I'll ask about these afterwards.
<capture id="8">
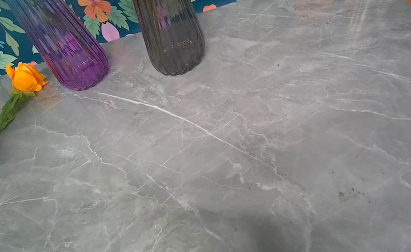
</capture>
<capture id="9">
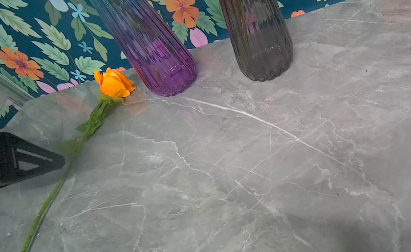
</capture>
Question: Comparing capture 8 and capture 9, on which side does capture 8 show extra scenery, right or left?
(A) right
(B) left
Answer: (A)

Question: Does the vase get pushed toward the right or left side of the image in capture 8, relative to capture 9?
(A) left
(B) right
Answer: (A)

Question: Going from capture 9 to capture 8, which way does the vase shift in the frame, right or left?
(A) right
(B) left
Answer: (B)

